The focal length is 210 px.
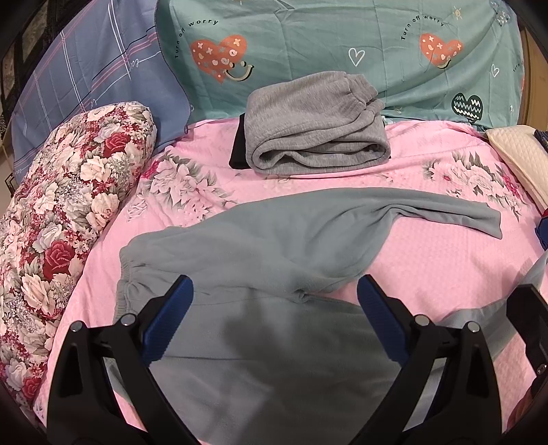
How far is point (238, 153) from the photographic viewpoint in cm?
35.1

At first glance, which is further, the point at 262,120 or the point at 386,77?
the point at 386,77

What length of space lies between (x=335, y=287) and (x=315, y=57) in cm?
48.9

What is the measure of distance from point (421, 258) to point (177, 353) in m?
0.286

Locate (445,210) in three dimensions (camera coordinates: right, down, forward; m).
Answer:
(0.245, -0.010, 0.228)

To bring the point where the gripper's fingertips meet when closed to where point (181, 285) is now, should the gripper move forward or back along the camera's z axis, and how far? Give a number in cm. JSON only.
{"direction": "back", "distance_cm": 3.5}

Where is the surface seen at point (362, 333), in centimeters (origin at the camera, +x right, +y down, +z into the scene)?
(7.9, 10.3, 15.4)

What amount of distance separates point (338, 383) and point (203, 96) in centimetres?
66.7

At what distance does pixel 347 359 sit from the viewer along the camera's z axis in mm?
140

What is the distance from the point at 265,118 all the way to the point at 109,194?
33.7 cm

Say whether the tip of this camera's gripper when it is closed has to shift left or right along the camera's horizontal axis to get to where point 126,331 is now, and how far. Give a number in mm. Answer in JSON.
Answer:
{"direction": "left", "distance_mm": 55}

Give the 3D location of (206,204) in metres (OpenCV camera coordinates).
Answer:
(-0.109, -0.020, 0.328)

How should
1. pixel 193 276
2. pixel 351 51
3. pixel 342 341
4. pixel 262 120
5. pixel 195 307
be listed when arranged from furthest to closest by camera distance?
pixel 351 51, pixel 262 120, pixel 193 276, pixel 195 307, pixel 342 341

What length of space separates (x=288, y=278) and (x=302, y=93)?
0.305 metres

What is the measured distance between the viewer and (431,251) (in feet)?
0.684

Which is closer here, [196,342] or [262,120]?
[196,342]

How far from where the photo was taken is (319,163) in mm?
309

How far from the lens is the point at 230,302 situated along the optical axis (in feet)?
0.652

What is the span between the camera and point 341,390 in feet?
0.398

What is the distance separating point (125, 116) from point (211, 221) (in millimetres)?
376

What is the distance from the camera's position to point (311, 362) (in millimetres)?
145

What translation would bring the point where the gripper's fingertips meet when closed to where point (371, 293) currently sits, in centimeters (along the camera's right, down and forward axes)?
(5.1, 0.5, -3.5)

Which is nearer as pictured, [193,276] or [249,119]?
[193,276]

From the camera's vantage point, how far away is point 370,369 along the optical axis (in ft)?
0.421

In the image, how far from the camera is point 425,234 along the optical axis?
227 millimetres

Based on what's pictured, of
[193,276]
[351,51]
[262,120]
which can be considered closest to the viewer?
[193,276]

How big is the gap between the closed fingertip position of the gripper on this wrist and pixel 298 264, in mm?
98
